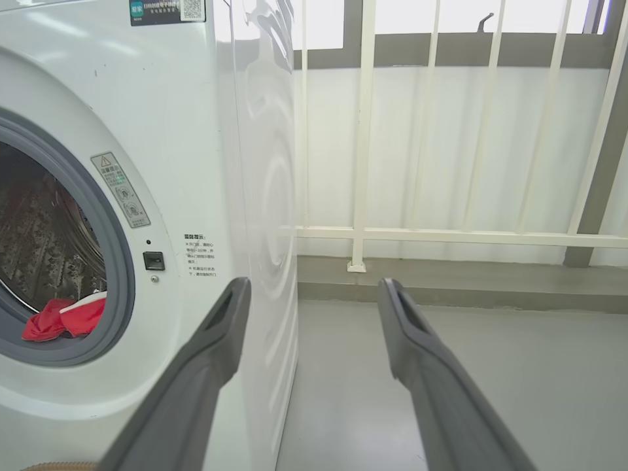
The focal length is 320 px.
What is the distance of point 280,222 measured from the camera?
21.33 inches

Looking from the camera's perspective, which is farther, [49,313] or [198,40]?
[49,313]

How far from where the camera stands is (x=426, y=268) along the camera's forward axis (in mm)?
1275

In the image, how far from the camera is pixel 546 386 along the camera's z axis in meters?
0.798

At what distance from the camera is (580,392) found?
774mm

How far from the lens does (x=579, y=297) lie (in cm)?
113.9

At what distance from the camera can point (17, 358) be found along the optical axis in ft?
1.366

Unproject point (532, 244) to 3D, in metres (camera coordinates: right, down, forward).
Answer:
(0.799, 0.035, 1.188)

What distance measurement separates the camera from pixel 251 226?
381mm

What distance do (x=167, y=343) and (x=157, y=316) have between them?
3.6cm

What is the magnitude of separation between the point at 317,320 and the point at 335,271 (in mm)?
237

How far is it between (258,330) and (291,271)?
0.258 meters

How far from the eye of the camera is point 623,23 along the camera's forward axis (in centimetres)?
94.9

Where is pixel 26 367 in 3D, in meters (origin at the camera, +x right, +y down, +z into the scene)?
(-0.407, 0.187, 0.421)

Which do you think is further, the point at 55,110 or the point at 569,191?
the point at 569,191

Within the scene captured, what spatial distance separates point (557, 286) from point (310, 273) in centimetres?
90.4

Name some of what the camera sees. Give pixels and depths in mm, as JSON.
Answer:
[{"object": "white railing", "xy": [474, 236], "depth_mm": 1165}]

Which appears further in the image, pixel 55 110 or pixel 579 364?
pixel 579 364
